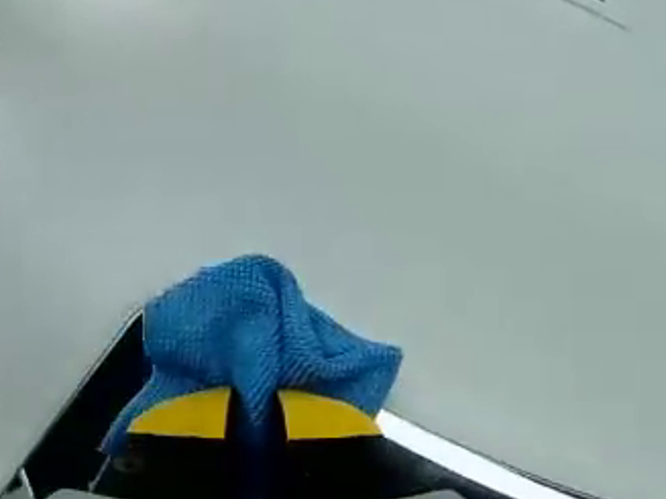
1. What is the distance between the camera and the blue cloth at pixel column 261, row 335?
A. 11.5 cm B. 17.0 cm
A
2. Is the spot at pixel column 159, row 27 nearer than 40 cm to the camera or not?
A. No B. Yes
B
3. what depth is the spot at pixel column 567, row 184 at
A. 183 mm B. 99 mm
A
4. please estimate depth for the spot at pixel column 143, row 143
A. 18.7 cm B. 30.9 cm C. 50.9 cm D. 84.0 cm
A
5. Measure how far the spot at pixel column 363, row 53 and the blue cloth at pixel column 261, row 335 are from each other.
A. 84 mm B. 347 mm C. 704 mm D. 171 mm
D
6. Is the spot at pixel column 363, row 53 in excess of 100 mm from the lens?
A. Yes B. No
A
